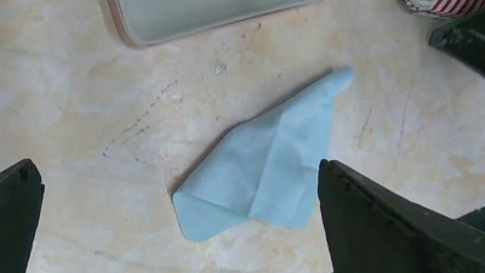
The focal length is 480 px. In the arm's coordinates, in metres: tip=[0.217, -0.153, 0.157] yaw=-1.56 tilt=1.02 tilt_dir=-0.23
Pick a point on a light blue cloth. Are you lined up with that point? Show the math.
Light blue cloth: pixel (258, 175)
Where the gripper would land if lowered vertically: (95, 168)
Offset right in the picture ≈ 0.105 m
Offset up in the picture ≈ -0.005 m
Picture right, in the arm's axes = (cos(yaw), sin(yaw)) = (cos(-1.56), sin(-1.56)) = (0.011, -1.000)
Picture up, in the arm's axes = (-sin(yaw), cos(yaw)) = (1.000, 0.011)
Move = offset right × picture right + offset up × picture up = 0.105 × (0.011, -1.000) + (-0.005) × (1.000, 0.011) = (-0.004, -0.105) m
Goal = tip + move = (0.217, -0.153) + (-0.004, -0.105) = (0.213, -0.258) m
Distance to move = √((-0.004)² + (-0.105)²) = 0.105 m
Lined up (within 0.02 m)? 0.105 ≥ 0.02, so no
